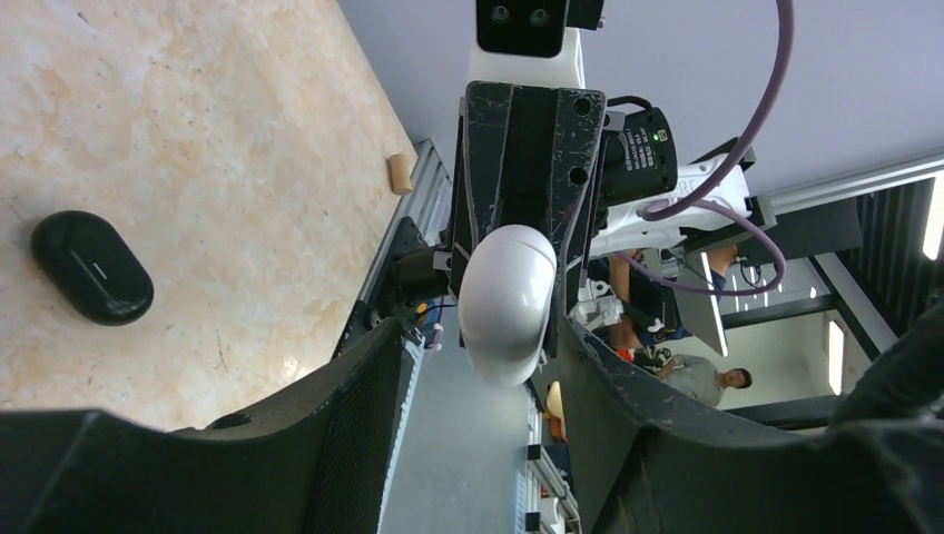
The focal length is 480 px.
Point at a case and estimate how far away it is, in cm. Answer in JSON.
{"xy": [505, 299], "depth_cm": 12.7}
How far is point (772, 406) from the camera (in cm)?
376.4
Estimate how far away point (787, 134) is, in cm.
73.8
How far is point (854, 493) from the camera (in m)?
0.034
